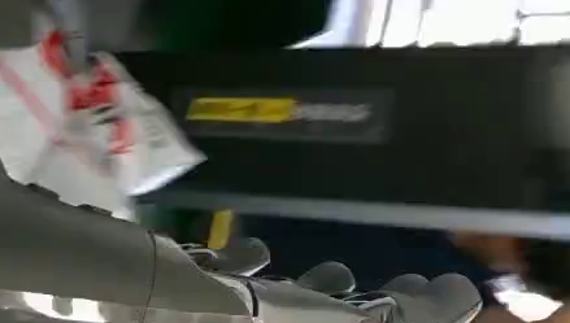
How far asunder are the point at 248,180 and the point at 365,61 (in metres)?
0.138

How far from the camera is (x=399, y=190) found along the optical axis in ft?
1.307

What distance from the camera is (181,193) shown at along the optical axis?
18.58 inches

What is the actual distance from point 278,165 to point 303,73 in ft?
0.294

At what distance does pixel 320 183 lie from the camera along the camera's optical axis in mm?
424

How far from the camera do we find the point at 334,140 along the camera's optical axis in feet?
1.433

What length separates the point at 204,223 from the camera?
714 millimetres

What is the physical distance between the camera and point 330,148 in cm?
43.5

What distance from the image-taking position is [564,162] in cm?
37.0

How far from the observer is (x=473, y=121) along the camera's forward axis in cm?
40.3

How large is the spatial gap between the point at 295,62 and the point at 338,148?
4.00 inches

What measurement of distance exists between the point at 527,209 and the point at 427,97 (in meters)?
0.113

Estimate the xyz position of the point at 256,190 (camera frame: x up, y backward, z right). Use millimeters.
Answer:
(-22, -442, -21)

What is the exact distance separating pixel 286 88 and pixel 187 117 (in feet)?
0.307

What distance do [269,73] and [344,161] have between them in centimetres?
12.1

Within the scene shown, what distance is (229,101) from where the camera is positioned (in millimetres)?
496

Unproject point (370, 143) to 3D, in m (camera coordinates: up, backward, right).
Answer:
(0.014, -0.423, 0.065)

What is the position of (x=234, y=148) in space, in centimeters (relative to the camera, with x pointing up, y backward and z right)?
(1.1, -46.9, -4.1)
